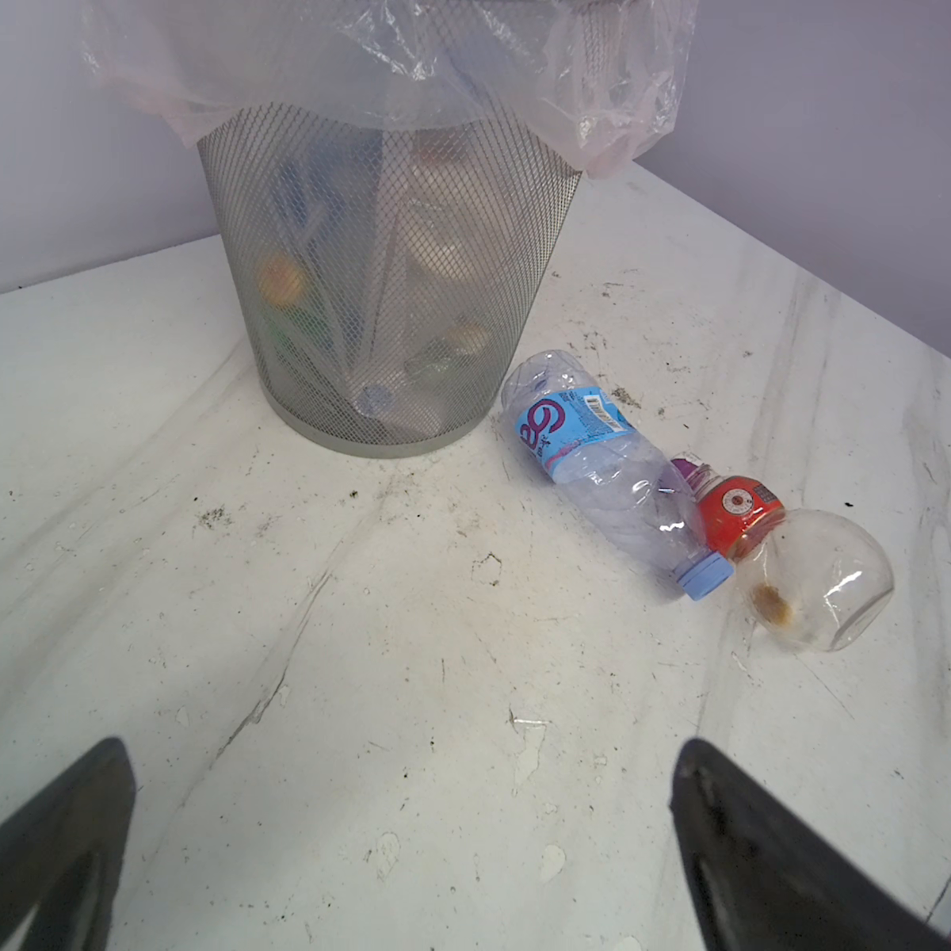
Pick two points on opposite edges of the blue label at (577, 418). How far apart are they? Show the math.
Physical span ≈ 7.3 cm
Edge pixels: (529, 447), (610, 400)
Span in the image = √((610 - 529)² + (447 - 400)²) = 94 px
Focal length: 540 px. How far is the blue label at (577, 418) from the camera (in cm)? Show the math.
Depth = focal length · physical span / span in the image = 540 · 7.3 / 94 = 41.9 cm
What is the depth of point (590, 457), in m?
0.36
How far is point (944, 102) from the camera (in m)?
0.53
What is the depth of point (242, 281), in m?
0.34
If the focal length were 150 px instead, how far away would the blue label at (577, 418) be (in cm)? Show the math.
Depth = focal length · physical span / span in the image = 150 · 7.3 / 94 = 11.6 cm
